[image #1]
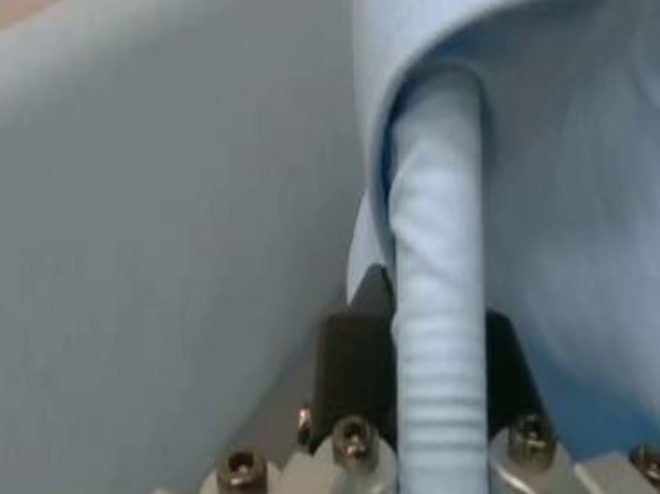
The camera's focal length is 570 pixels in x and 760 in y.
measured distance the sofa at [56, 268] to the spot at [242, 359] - 22.7 centimetres
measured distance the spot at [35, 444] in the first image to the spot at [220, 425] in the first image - 20.1 centimetres
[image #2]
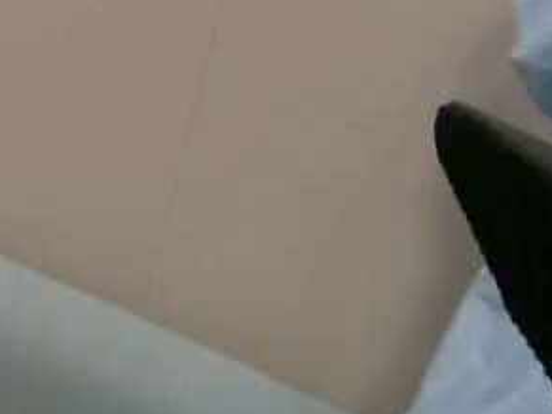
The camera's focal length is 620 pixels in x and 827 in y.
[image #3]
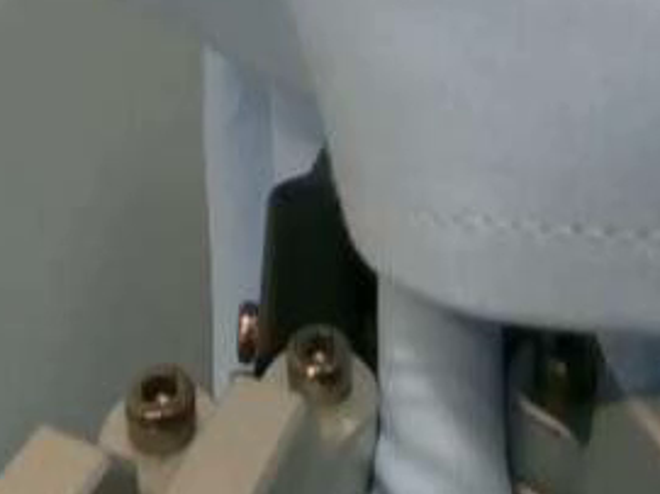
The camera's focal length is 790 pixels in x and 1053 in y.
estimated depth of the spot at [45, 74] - 56.2 centimetres
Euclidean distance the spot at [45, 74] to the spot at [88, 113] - 4.2 centimetres
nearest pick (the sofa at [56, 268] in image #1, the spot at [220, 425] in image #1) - the sofa at [56, 268] in image #1
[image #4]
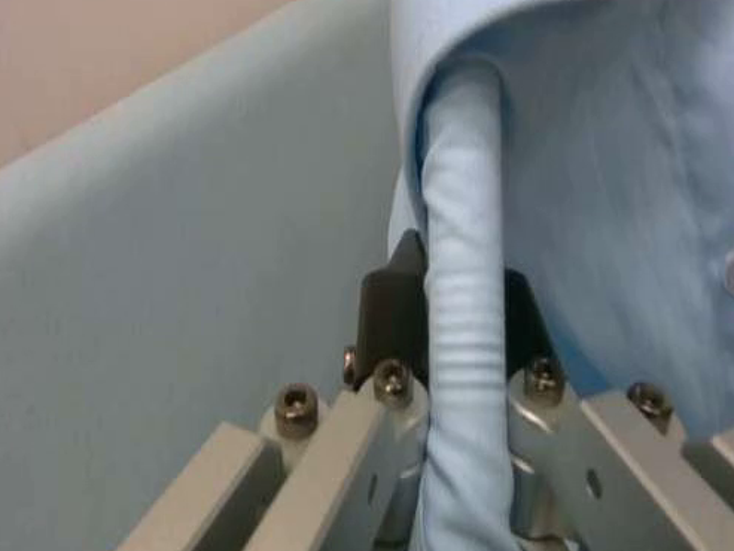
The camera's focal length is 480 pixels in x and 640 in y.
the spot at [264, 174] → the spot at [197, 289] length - 13.3 centimetres
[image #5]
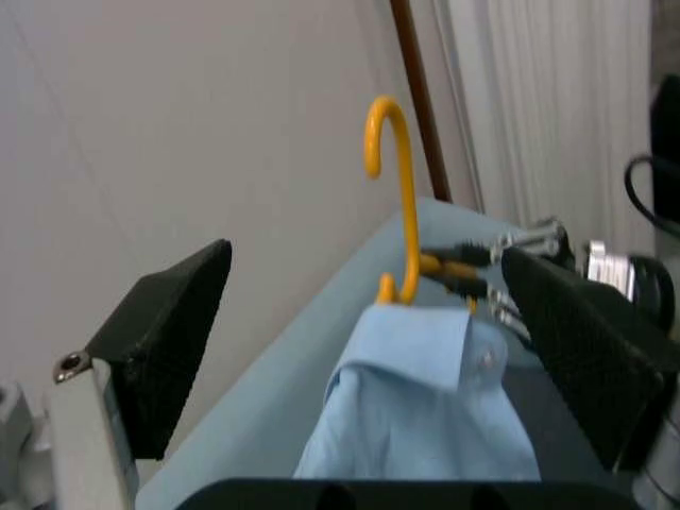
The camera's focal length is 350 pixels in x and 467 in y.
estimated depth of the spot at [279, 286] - 74.6 centimetres
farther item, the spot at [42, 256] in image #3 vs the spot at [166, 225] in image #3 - the spot at [166, 225] in image #3
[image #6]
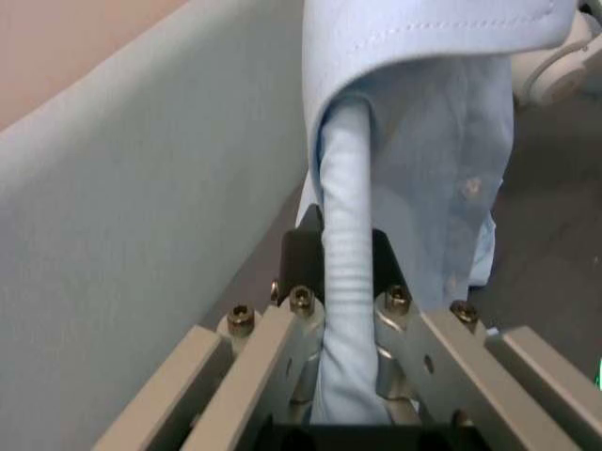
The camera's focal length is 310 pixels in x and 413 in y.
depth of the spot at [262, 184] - 72.3 centimetres
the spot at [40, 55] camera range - 48.2 centimetres
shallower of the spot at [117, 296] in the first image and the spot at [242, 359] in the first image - the spot at [117, 296] in the first image
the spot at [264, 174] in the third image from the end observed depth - 59.4 centimetres
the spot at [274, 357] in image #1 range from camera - 70.6 centimetres
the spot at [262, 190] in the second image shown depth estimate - 64.4 centimetres
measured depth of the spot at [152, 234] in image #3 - 63.3 centimetres
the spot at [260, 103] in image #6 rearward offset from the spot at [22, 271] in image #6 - 24.7 centimetres
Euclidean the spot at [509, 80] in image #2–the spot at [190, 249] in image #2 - 33.7 centimetres
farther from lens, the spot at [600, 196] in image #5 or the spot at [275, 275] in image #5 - the spot at [600, 196] in image #5
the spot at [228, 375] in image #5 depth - 68.4 centimetres
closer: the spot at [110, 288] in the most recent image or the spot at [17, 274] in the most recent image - the spot at [17, 274] in the most recent image
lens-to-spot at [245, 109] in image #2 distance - 62.2 centimetres
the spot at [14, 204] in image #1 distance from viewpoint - 48.4 centimetres
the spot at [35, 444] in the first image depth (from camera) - 49.0 centimetres
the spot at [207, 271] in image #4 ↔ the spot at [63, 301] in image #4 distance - 14.0 centimetres
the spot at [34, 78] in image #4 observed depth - 52.4 centimetres
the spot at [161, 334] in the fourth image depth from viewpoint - 51.2 centimetres
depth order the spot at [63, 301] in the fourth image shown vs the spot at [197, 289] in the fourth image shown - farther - the spot at [197, 289] in the fourth image shown
